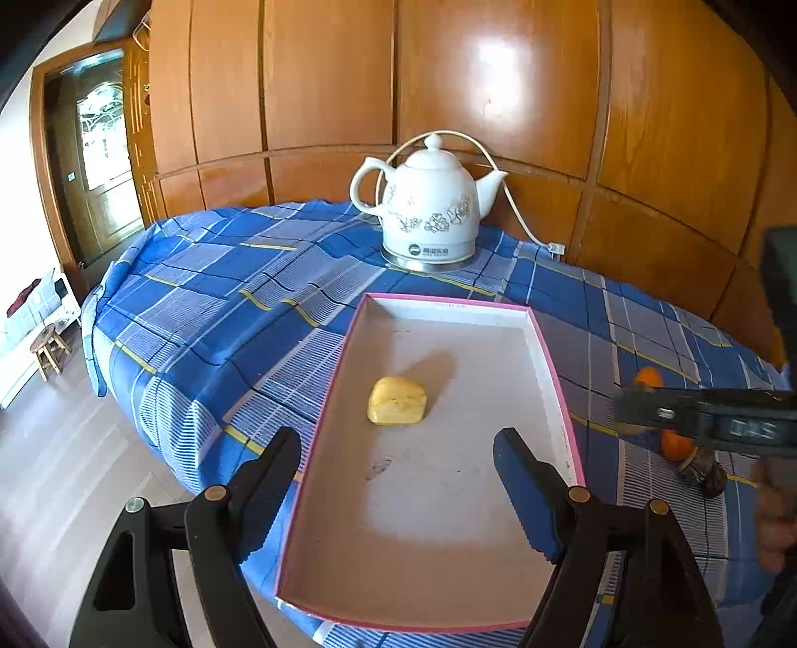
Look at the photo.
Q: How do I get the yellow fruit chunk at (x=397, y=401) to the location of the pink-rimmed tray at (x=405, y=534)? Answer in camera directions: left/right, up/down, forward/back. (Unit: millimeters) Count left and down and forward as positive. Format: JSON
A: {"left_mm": -5, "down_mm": 81, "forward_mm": -56}
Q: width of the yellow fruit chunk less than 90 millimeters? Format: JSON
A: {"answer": true}
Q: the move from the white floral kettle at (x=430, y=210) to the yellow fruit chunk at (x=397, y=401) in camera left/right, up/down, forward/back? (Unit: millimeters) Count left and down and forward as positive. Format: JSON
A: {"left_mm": 44, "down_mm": 223, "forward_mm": -148}
